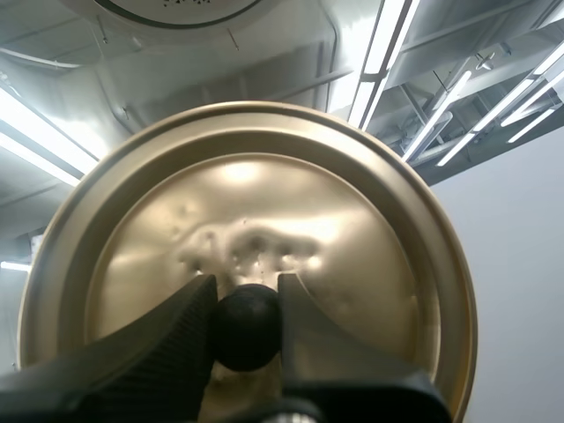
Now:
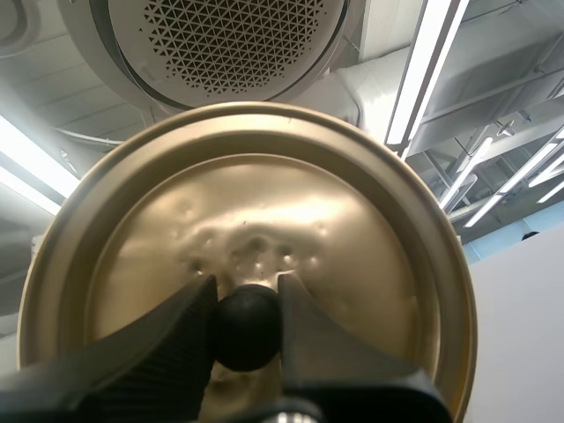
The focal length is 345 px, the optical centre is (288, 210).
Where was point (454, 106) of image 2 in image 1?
[436, 33]
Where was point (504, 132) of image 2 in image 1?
[483, 65]
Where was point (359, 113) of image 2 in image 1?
[335, 37]
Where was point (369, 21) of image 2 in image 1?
out of view
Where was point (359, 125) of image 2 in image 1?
[335, 54]
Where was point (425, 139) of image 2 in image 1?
[403, 70]
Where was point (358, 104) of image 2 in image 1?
[334, 26]
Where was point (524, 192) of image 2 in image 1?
[496, 131]
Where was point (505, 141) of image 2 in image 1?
[483, 77]
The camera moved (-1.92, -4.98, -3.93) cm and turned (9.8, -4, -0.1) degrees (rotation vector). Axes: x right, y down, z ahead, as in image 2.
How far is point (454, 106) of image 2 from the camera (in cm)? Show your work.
Same point in image 1: (436, 33)
Lens distortion: small
With the camera's turn undone = (436, 33) rotated by (-9.8, 4, 0.1) degrees = (454, 98)
Parallax in y = 98 - 106 = -8 px, too small to triangulate
Depth ≈ 252.9 cm
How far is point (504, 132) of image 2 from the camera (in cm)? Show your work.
Same point in image 1: (483, 65)
Lens distortion: small
With the camera's turn undone = (483, 65) rotated by (-9.8, 4, 0.1) degrees = (504, 126)
Parallax in y = 126 - 132 = -6 px, too small to triangulate
Depth ≈ 318.8 cm
